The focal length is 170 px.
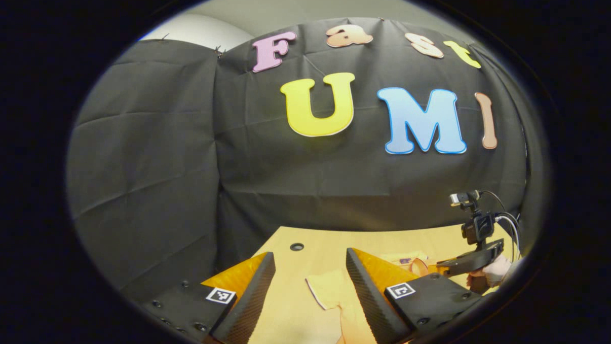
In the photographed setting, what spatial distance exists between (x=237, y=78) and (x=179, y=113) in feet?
1.771

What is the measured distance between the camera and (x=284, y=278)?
0.420m

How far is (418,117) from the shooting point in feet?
1.860

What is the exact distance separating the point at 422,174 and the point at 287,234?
27.27 inches

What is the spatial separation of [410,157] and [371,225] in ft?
1.271

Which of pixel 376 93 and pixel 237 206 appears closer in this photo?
pixel 376 93

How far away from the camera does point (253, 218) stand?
920 mm

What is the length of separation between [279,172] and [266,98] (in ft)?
1.743

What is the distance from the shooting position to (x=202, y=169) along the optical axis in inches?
35.02

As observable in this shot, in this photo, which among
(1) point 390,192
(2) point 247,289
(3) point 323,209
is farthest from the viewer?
(3) point 323,209

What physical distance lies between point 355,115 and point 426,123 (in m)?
0.343

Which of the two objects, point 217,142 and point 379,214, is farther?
point 217,142

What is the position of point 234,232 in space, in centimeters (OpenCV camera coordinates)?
(-50.3, 47.4, 99.0)

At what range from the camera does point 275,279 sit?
41.8 centimetres

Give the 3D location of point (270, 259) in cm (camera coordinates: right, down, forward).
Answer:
(-3.2, 8.8, 12.2)

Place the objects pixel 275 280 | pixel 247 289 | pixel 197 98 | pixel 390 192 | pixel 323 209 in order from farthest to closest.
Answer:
pixel 197 98, pixel 323 209, pixel 390 192, pixel 275 280, pixel 247 289

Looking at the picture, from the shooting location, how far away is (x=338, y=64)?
2.423 feet

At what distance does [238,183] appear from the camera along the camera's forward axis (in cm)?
94.8

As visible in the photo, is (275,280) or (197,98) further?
(197,98)

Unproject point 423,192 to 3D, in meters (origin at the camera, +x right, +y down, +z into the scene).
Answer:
(0.517, 0.096, 0.570)

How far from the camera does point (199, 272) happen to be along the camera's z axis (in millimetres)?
639

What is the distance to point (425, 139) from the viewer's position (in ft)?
1.822

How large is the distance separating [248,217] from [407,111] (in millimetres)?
1097
